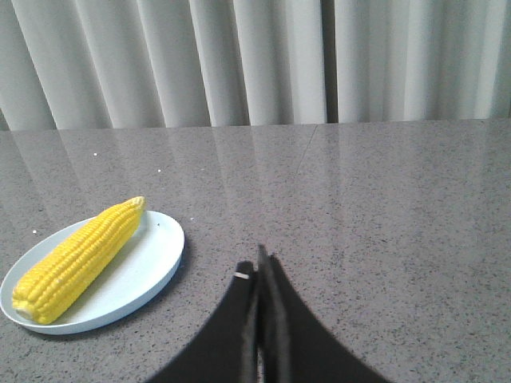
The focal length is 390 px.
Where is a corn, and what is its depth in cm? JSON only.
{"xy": [53, 283], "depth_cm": 36.0}
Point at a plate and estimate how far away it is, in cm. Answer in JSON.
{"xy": [146, 263], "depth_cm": 42.6}
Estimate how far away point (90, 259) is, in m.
0.393
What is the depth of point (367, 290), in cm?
35.3
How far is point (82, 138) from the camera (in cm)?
85.1
